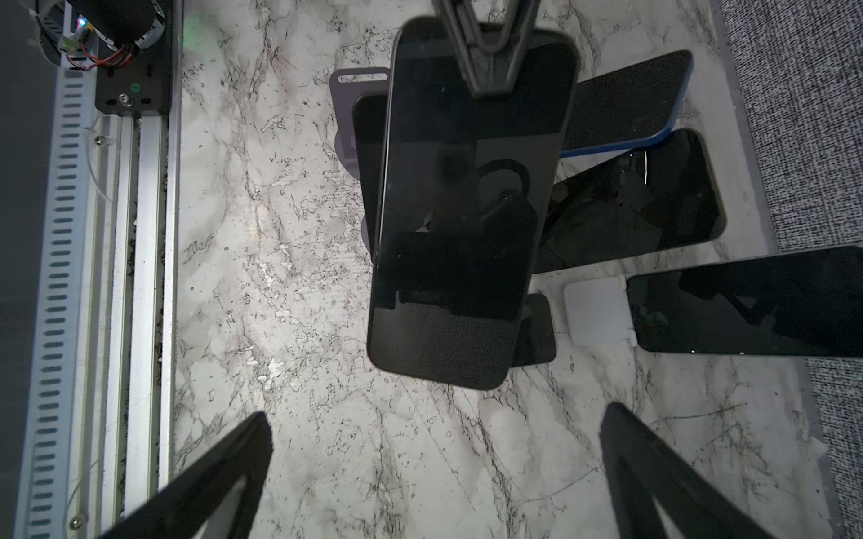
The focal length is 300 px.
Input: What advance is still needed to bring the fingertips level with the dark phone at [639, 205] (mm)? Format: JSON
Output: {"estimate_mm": 147}
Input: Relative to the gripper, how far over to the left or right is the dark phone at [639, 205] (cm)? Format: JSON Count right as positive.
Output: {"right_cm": 16.2}
